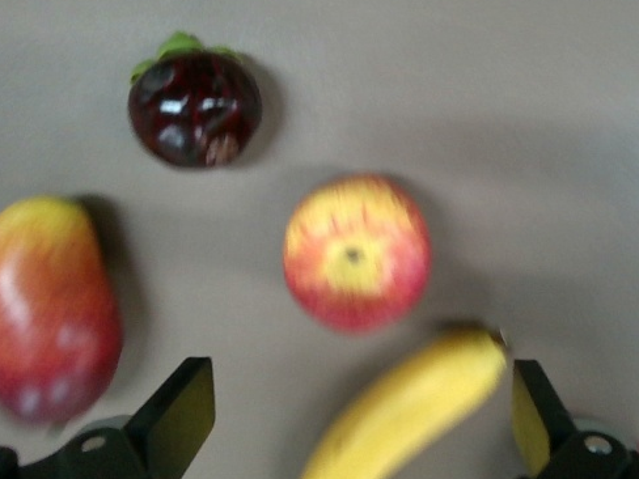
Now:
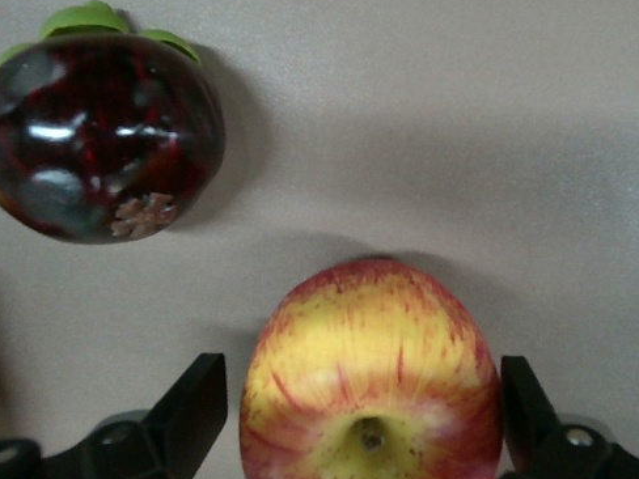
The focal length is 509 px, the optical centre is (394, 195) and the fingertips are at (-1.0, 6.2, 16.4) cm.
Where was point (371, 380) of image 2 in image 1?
[349, 222]
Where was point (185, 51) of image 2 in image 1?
[235, 58]
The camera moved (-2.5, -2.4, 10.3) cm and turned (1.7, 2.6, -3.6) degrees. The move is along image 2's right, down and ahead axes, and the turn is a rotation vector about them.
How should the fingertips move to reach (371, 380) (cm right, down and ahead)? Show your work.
Match in image 1: (349, 222)
Lens distortion: small
Without the rotation = (349, 222) rotated by (-1.7, -2.6, 3.6) degrees = (323, 234)
Disparity in y = 234 − 380 = -146 px
Pixels from centre = 234 − 195 = 39 px
Depth = (focal length × move down − pixels from centre × move ahead) ÷ disparity = (509 × (-2.4) − 39 × 10.3) ÷ (-146) = (-1221.6 − 401.7) ÷ (-146) = -1623.3 ÷ (-146) = 11.1 cm
Right of the camera = (x − centre x) × depth ÷ focal length = (371 − 394) × 11.1 ÷ 509 = -0.5 cm
Down from the camera = (y − centre y) × depth ÷ focal length = (380 − 195) × 11.1 ÷ 509 = 4.0 cm
From the fingertips = (right, down, depth) − fingertips = (-0.5, 4.0, 11.1) − (-1.0, 6.2, 16.4) = (0.5, -2.2, -5.3) cm
Between the fingers? no
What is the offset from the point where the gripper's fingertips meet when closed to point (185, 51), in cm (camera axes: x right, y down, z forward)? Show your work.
Match in image 1: (235, 58)
Lens distortion: small
Without the rotation = (235, 58) rotated by (-1.7, -2.6, 3.6) degrees = (219, 62)
Disparity in x = 219 − 185 = 34 px
Pixels from centre = 219 − 394 = -175 px
Depth = (focal length × move right − pixels from centre × move ahead) ÷ disparity = (509 × (-2.5) − (-175) × 10.3) ÷ 34 = (-1272.5 − (-1802.5)) ÷ 34 = 530 ÷ 34 = 15.6 cm
Right of the camera = (x − centre x) × depth ÷ focal length = (185 − 394) × 15.6 ÷ 509 = -6.4 cm
Down from the camera = (y − centre y) × depth ÷ focal length = (51 − 195) × 15.6 ÷ 509 = -4.4 cm
From the fingertips = (right, down, depth) − fingertips = (-6.4, -4.4, 15.6) − (-1.0, 6.2, 16.4) = (-5.4, -10.6, -0.8) cm
Between the fingers? no
